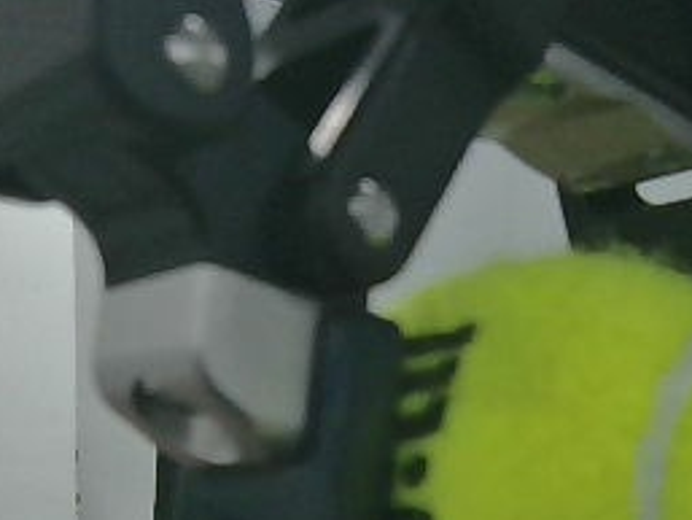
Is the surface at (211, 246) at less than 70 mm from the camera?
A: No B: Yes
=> A: No
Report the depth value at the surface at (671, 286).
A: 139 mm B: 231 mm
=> A: 139 mm
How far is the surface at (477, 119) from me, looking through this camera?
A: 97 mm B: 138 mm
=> B: 138 mm
